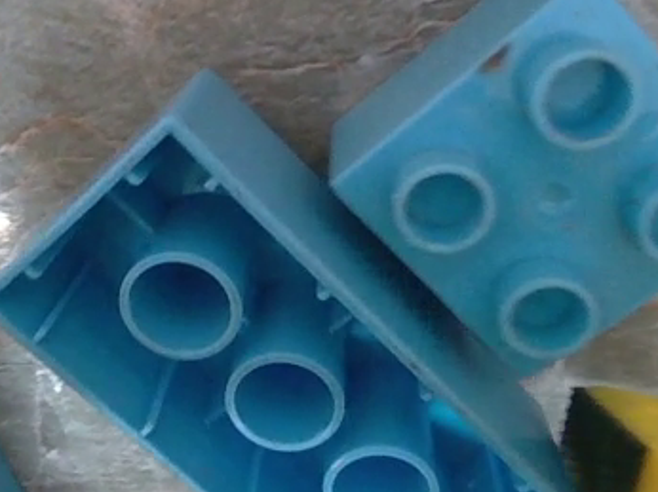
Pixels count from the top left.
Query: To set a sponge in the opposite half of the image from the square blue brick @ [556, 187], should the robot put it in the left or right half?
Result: left
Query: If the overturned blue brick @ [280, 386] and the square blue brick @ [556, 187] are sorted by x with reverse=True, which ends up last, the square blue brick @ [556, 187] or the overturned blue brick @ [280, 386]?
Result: the overturned blue brick
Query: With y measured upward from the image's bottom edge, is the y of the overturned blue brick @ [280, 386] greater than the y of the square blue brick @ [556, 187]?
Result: no
